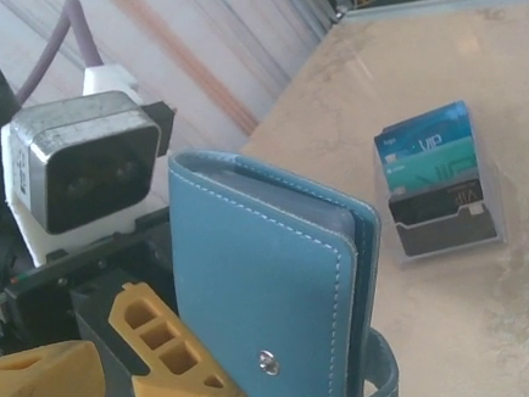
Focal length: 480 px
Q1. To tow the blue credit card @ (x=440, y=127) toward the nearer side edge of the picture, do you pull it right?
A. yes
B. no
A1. A. yes

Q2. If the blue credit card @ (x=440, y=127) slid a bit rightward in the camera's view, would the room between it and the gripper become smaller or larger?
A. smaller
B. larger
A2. B. larger

